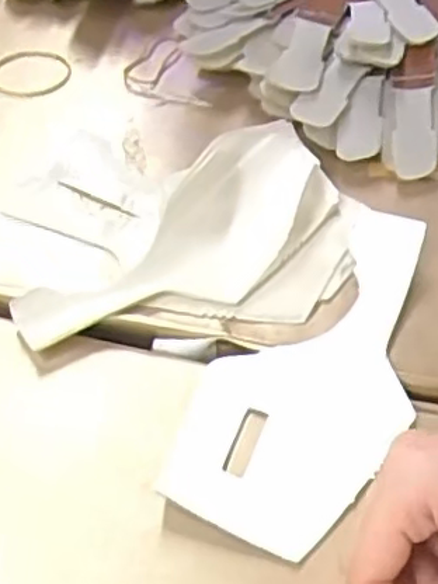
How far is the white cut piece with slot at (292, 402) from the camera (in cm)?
37.1
